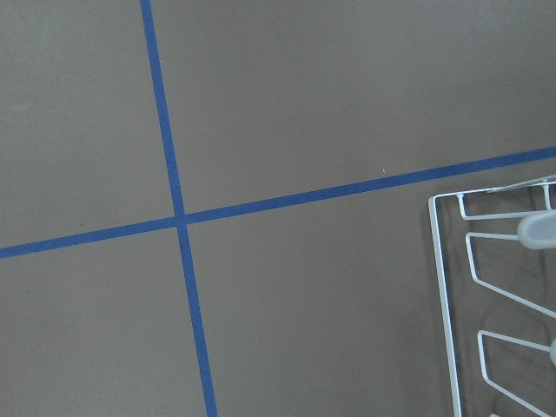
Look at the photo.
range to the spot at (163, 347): 39.0 centimetres
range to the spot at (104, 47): 40.9 centimetres
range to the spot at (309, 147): 39.3 centimetres
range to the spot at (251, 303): 38.8 centimetres
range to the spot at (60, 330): 39.6 centimetres
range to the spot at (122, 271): 39.6 centimetres
